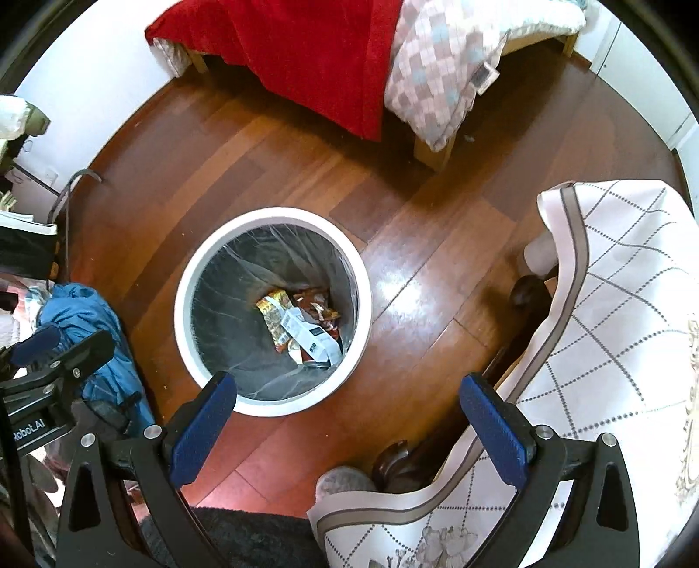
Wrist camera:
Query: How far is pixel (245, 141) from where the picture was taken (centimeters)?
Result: 68.1 centimeters
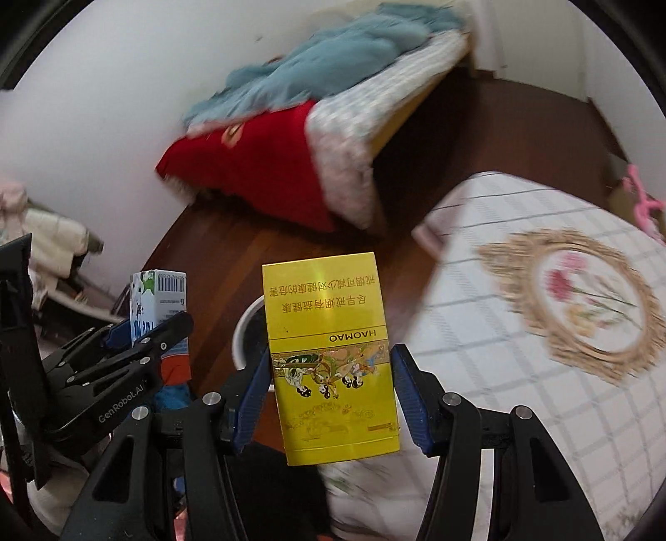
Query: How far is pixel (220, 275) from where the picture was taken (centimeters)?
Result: 113.3 centimeters
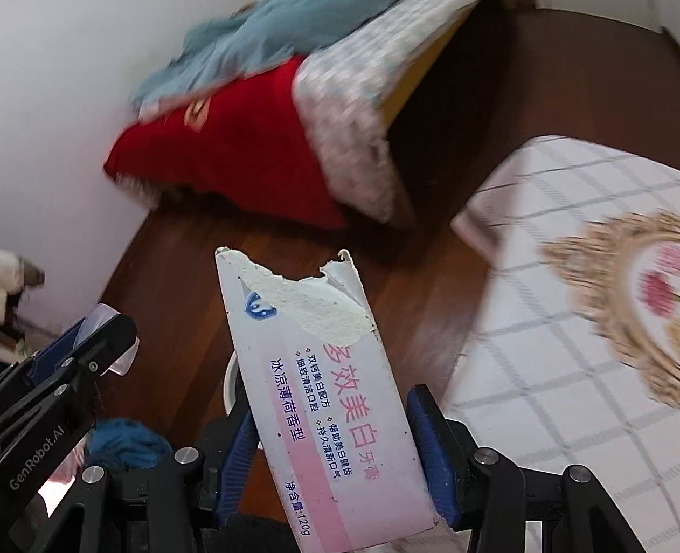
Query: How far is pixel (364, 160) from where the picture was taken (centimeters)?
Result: 59.3 centimeters
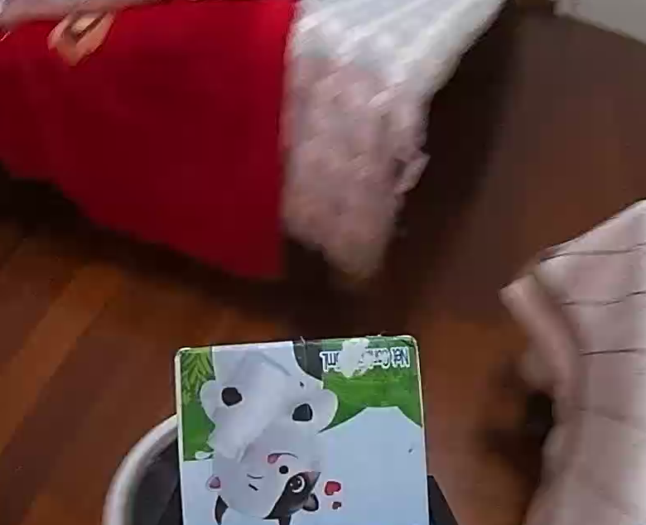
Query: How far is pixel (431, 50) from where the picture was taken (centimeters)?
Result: 59.7 centimeters
